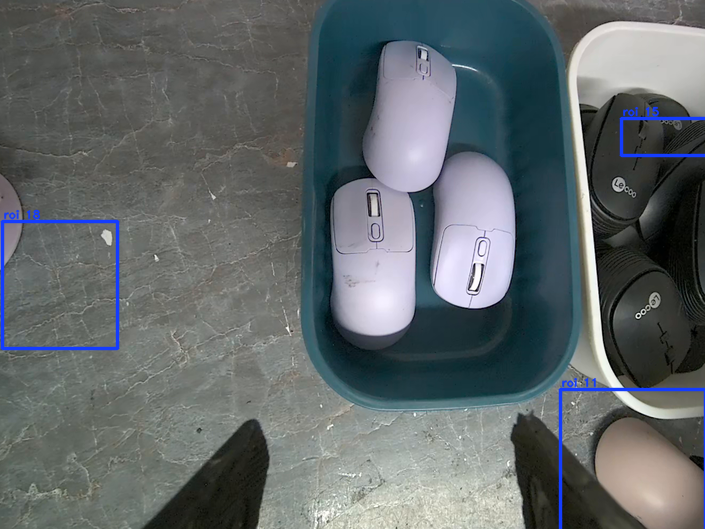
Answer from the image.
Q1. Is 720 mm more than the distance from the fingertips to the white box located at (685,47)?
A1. Yes

